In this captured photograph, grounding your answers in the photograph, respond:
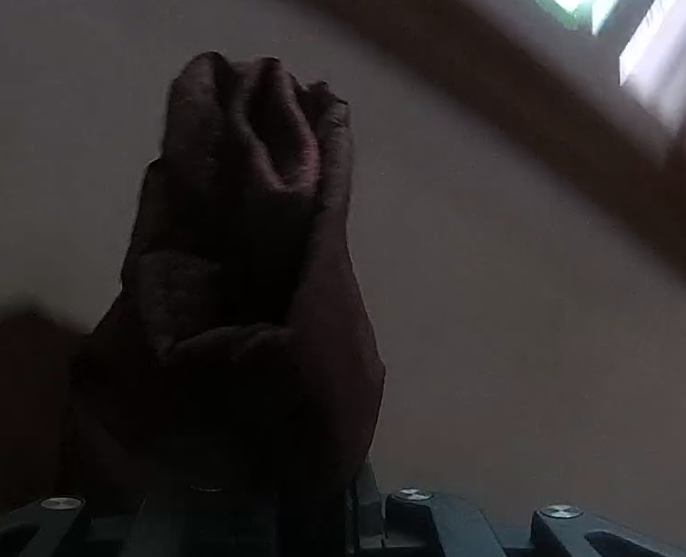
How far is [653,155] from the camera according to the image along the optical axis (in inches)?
21.09

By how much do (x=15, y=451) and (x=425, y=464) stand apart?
0.356m

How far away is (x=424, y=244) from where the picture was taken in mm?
499

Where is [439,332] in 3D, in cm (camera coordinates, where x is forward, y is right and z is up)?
(53.0, 7.6, -4.2)

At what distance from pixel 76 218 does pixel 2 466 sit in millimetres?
172

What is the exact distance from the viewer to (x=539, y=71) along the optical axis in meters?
0.480

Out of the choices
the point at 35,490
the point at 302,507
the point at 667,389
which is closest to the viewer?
the point at 302,507

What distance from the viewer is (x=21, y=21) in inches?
14.47

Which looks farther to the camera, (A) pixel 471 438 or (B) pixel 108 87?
(A) pixel 471 438

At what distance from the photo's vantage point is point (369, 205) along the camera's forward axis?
1.557ft

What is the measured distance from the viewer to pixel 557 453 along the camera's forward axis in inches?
24.95

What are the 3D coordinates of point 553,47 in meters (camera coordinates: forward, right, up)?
(0.479, 0.160, 0.176)

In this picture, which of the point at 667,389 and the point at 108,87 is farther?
the point at 667,389

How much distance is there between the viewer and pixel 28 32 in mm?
371

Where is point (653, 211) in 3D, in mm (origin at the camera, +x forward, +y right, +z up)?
(555, 275, 61)

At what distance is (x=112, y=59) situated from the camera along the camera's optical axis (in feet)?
1.284

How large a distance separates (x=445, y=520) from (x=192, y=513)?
0.121ft

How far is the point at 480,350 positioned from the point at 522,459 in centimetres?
14.4

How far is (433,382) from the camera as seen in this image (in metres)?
0.547

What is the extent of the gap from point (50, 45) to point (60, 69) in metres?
0.017

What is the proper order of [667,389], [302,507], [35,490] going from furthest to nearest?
[667,389] > [35,490] > [302,507]

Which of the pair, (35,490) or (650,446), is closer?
(35,490)

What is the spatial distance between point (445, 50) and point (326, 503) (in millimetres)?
401
